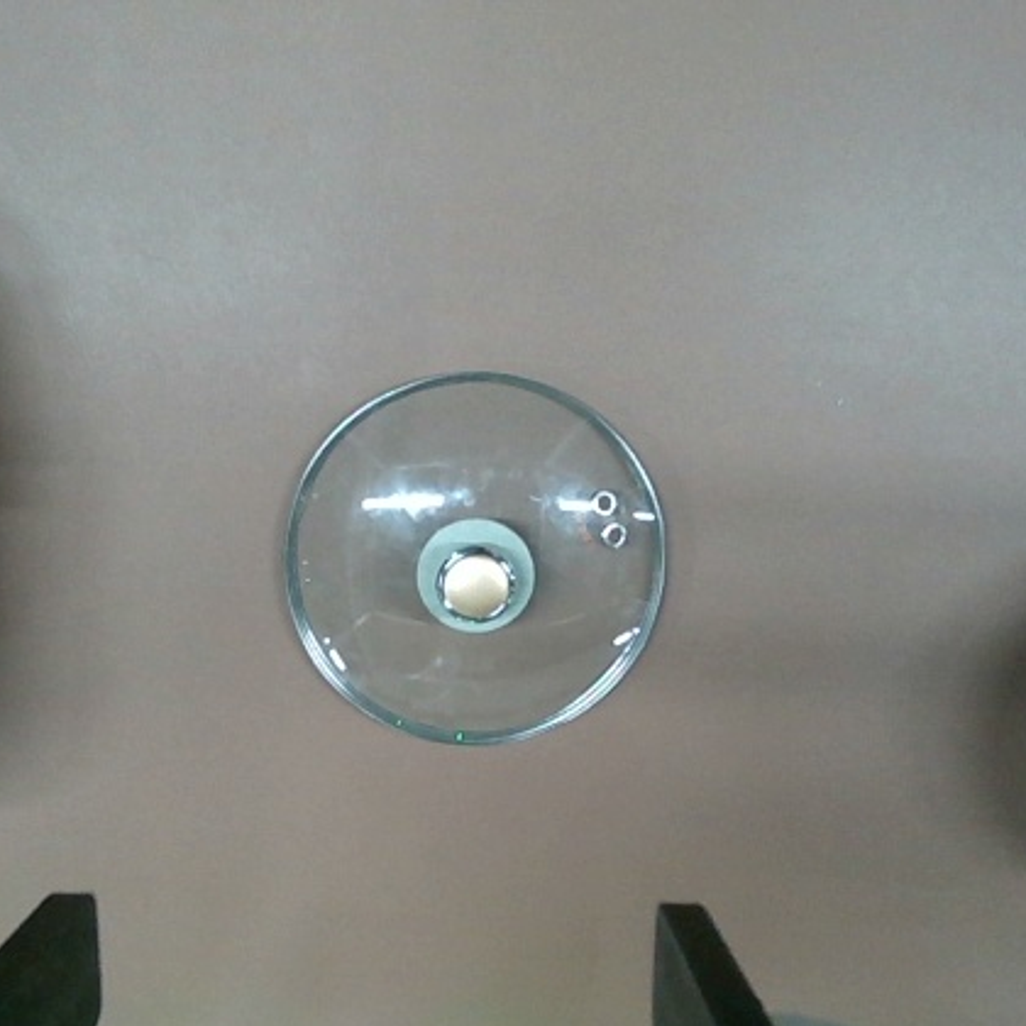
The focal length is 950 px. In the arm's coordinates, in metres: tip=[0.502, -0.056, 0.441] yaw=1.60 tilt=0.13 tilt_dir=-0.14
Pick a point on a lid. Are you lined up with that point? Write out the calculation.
Lid: at (475, 550)
Spot straight below the gripper: (435, 553)
Gap right in the picture ≈ 0.023 m
Gap up in the picture ≈ 0.003 m
Picture right, in the arm's axes = (cos(yaw), sin(yaw)) = (cos(1.60), sin(1.60)) = (-0.029, 1.000)
Picture up, in the arm's axes = (-sin(yaw), cos(yaw)) = (-1.000, -0.029)
Move = gap right × picture right + gap up × picture up = 0.023 × (-0.029, 1.000) + 0.003 × (-1.000, -0.029) = (-0.004, 0.023) m
Goal = tip + move = (0.502, -0.056) + (-0.004, 0.023) = (0.498, -0.033) m
Length of the move = √((-0.004)² + 0.023²) = 0.023 m
Lined up (within 0.02 m)? 0.023 ≥ 0.02, so no
